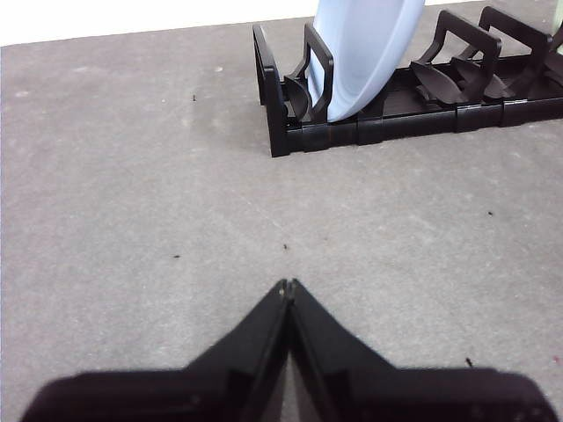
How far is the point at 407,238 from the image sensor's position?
0.27m

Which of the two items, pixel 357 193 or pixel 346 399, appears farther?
pixel 357 193

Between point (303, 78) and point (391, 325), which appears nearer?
point (391, 325)

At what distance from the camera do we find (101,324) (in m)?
0.23

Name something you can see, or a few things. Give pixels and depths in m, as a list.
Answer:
- light blue plate (365, 48): 0.355 m
- plate rack (387, 123): 0.354 m

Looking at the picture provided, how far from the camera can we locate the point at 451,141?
0.35m

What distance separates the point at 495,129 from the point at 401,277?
20.7 centimetres

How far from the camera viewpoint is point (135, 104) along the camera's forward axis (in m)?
0.45

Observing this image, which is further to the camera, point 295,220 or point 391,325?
point 295,220

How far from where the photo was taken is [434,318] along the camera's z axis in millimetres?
221

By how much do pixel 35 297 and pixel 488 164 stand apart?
0.34 meters

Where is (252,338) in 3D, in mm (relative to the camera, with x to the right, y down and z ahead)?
(-8, 29, 90)

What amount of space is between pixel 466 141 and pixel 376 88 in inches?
4.09

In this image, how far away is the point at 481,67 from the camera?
35.7cm

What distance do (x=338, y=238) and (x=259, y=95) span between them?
0.805 ft

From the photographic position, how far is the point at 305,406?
3.74 inches

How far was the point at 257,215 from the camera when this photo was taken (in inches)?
11.58

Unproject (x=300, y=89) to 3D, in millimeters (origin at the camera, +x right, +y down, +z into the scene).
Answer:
(12, -122, 397)
